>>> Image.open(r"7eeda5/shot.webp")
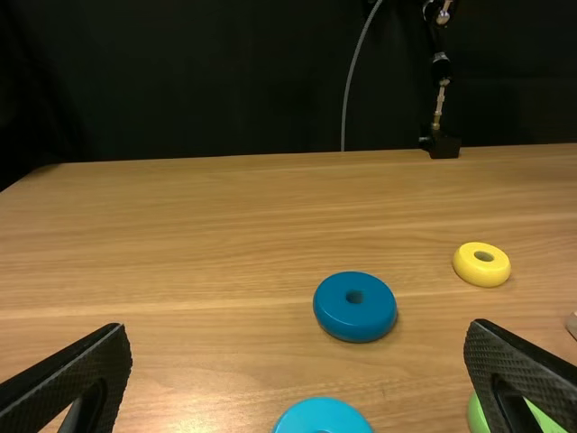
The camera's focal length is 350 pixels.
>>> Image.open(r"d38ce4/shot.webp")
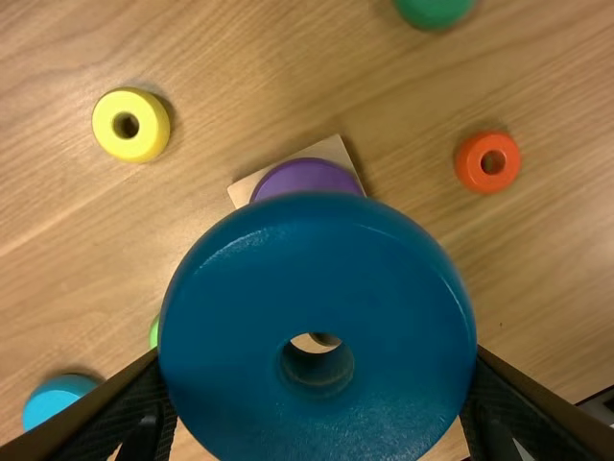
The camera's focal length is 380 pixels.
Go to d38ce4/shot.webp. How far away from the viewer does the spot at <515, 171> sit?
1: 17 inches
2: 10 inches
2: 10 inches
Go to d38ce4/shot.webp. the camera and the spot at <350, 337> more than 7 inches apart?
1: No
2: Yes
1: No
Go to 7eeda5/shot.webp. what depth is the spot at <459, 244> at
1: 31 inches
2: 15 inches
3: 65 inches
2: 15 inches
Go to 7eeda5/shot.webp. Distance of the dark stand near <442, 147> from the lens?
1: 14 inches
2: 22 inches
2: 22 inches
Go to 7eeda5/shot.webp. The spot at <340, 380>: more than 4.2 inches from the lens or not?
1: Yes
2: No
1: Yes
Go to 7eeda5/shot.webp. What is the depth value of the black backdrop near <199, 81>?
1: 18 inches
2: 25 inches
2: 25 inches
